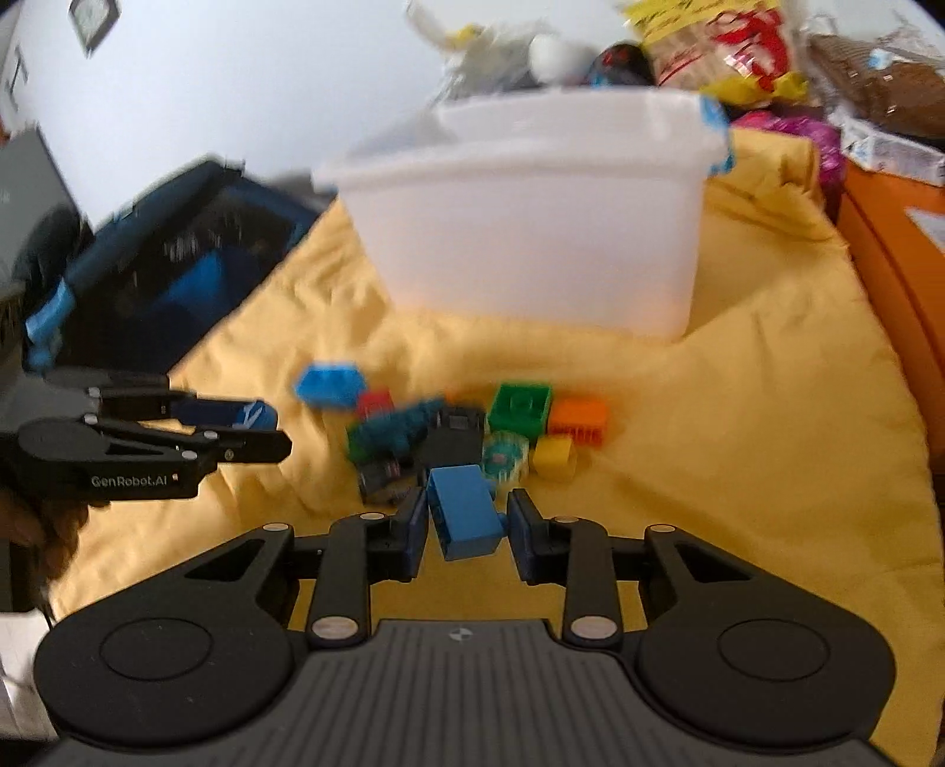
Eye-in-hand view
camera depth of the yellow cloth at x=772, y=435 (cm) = 20
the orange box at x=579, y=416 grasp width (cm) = 3
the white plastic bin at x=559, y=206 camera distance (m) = 0.23
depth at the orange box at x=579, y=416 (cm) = 24
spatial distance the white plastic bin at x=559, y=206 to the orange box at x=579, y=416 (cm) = 12
